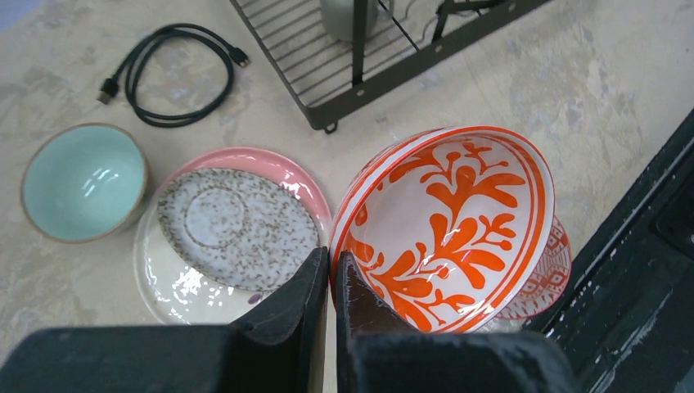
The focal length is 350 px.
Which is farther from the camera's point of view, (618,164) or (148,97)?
(148,97)

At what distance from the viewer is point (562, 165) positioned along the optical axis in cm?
39.2

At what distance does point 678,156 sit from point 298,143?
426 mm

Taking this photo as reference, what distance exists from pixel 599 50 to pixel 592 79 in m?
0.043

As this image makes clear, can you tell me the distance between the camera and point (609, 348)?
1.117 ft

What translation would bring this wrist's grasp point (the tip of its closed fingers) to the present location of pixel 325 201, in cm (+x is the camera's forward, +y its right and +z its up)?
(22.7, -2.0, 2.0)

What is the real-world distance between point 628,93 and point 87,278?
64.3 centimetres

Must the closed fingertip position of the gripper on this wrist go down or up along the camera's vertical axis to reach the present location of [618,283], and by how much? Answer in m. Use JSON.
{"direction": "down", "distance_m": 0.063}

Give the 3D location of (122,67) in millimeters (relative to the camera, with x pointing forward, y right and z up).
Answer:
(430, -282, 160)

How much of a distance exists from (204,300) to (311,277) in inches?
11.59

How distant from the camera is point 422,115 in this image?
41.0cm

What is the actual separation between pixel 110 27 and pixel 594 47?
0.611 m

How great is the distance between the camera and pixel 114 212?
362 mm

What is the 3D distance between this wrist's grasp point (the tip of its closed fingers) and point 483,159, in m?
0.087

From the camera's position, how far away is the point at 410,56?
0.351 metres

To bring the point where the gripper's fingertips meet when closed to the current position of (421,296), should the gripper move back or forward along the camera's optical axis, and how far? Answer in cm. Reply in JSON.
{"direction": "forward", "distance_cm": 4.1}

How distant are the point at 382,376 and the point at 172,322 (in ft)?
1.260

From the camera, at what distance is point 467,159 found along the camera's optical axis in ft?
0.571

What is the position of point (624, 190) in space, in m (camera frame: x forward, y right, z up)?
(0.385, 0.301, 0.008)

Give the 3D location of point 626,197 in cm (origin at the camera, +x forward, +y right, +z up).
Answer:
(38.2, 30.1, 0.0)

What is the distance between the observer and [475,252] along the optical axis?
192mm

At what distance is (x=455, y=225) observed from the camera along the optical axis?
193 millimetres

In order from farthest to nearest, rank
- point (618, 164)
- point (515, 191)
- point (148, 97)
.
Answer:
point (148, 97) > point (618, 164) > point (515, 191)

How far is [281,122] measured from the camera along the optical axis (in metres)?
0.412

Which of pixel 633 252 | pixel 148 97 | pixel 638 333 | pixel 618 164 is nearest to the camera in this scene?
pixel 638 333

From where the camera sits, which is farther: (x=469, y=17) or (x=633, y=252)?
(x=469, y=17)

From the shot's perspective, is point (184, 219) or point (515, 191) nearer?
point (515, 191)
